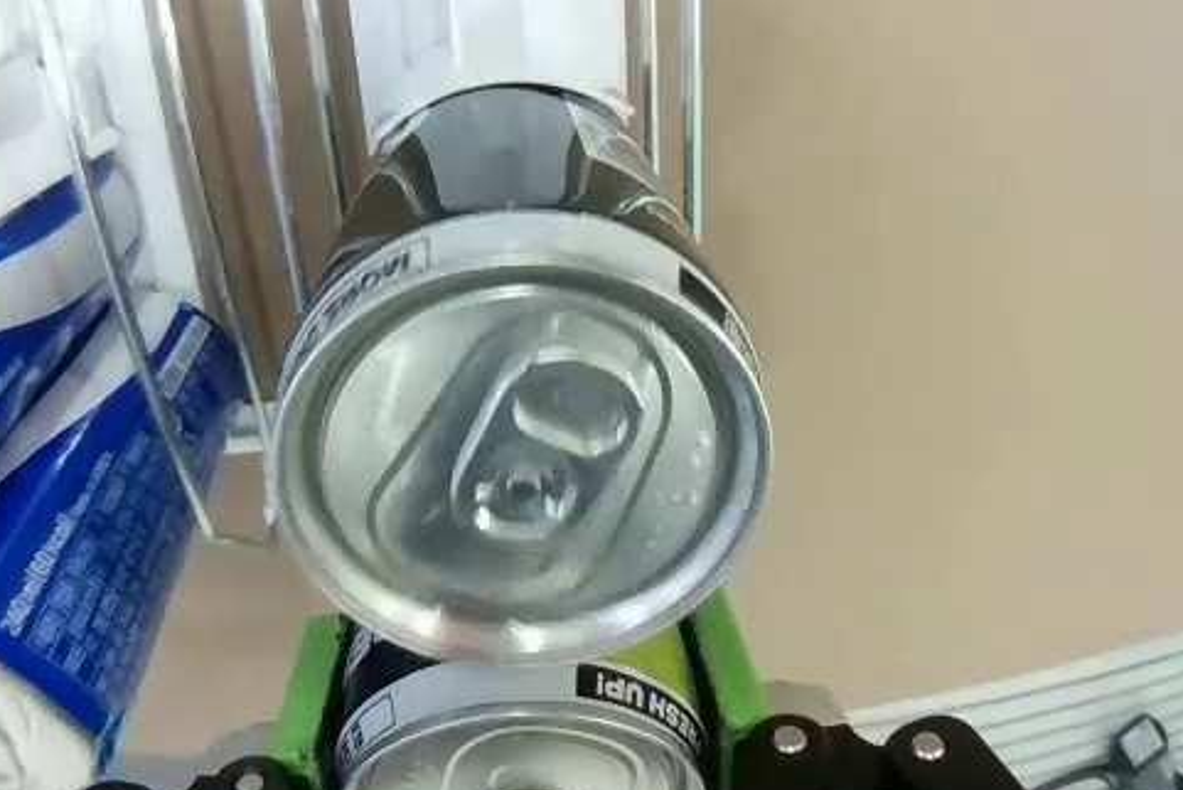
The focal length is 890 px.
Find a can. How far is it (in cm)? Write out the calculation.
Position in the image: (520, 449)
Endpoints: (283, 526), (708, 269)
Apparent span = √((708 − 283)² + (526 − 269)²) = 497 px
Physical span ≈ 5.3 cm
Depth = focal length × physical span ÷ apparent span = 890 × 5.3 ÷ 497 = 9.5 cm
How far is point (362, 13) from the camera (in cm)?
19.6
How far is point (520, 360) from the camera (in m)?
0.087
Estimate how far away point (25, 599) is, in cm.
13.3
